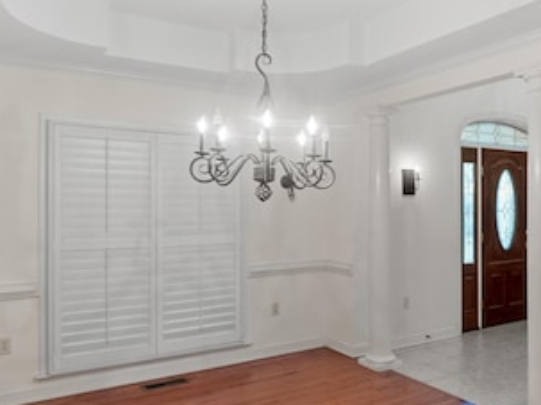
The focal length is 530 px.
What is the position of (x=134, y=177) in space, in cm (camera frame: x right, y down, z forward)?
(-109, -21, 457)

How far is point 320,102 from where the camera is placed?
17.6ft

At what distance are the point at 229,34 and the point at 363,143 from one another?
5.06 feet

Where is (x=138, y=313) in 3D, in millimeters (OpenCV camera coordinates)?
(-1068, 921, 4563)

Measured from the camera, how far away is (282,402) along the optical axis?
13.1ft

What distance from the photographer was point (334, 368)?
474cm

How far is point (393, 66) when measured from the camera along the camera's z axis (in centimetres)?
415

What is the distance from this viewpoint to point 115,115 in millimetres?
4533

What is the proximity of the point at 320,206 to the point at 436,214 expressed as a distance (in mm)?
1282

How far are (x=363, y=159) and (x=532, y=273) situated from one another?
203 centimetres

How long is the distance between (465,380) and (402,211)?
1770 mm

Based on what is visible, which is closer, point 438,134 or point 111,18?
point 111,18

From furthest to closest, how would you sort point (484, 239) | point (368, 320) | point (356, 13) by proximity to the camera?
point (484, 239) → point (368, 320) → point (356, 13)

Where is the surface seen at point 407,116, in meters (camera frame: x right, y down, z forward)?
(1.44, -0.89, 5.37)

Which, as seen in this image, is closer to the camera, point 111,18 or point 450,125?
point 111,18

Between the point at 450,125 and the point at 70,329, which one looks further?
the point at 450,125

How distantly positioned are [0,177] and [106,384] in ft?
5.92

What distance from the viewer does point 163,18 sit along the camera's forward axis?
14.0 ft

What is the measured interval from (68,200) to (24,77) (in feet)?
3.17

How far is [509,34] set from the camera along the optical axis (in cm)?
329

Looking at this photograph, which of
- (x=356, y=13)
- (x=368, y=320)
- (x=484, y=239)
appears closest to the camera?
(x=356, y=13)

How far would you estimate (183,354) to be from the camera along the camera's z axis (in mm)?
4739

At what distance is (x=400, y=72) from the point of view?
4.28 m
